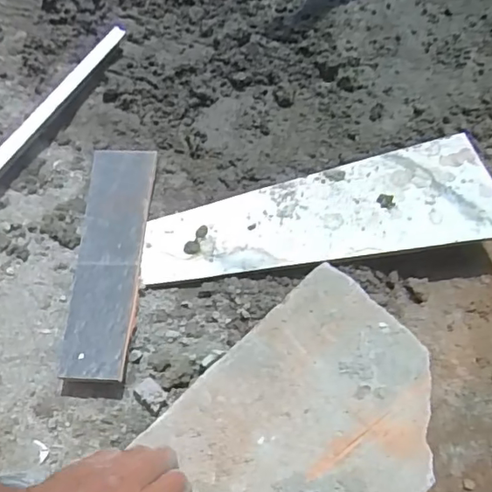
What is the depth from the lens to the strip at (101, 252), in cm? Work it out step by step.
Edges: (128, 150), (91, 381)
True size across the view ≈ 25.3 cm
Size in pixels = √((128 - 91)² + (381 - 150)²) = 234 px
Focal length ≈ 550 px
Depth = focal length · true size / size in pixels = 550 · 25.3 / 234 = 59.5 cm
